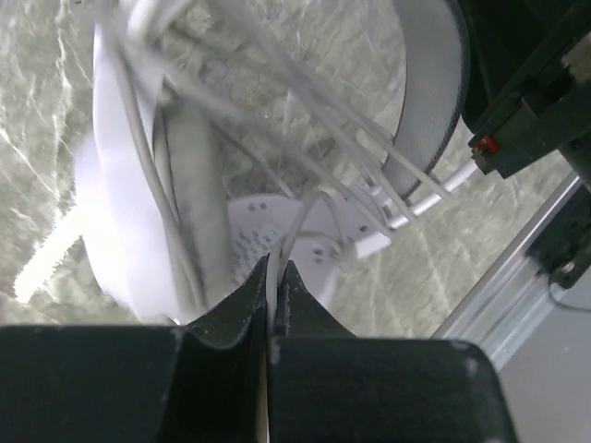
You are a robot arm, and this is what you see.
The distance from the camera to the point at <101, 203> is 13.1 centimeters.
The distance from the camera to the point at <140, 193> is 12.7 centimeters.
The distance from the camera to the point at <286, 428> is 2.8 centimeters.
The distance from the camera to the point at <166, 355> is 3.3 centimeters.
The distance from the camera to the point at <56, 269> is 24.8 centimeters.
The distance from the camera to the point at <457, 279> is 33.9 centimeters.
